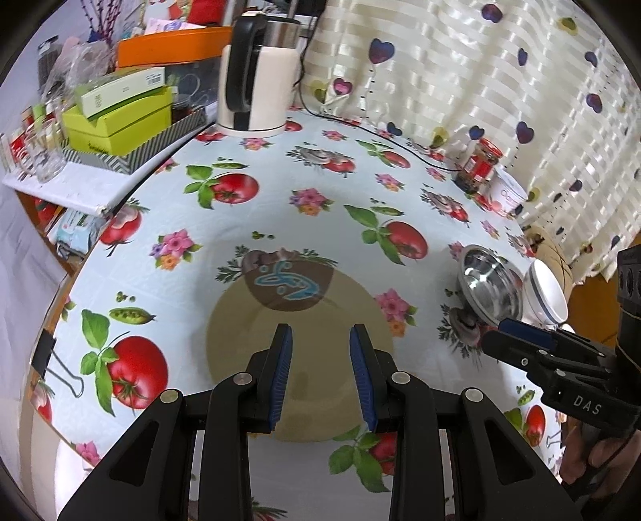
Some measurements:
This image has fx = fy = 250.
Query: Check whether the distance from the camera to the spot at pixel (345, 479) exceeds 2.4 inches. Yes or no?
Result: Yes
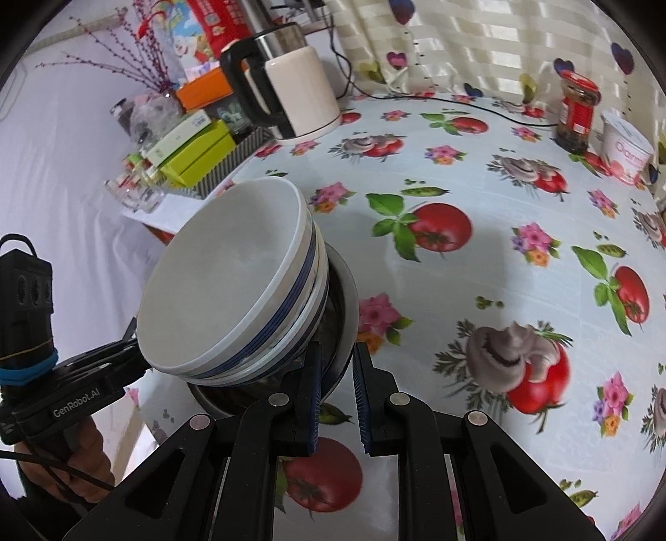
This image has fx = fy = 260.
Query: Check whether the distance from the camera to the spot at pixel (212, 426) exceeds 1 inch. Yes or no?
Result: Yes
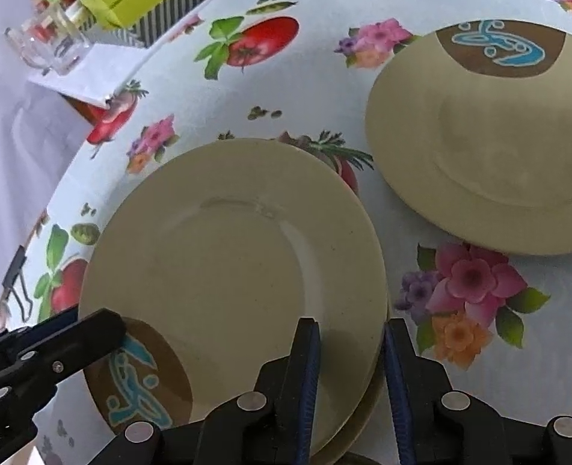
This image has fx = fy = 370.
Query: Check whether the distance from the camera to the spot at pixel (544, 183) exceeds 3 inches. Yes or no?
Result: Yes
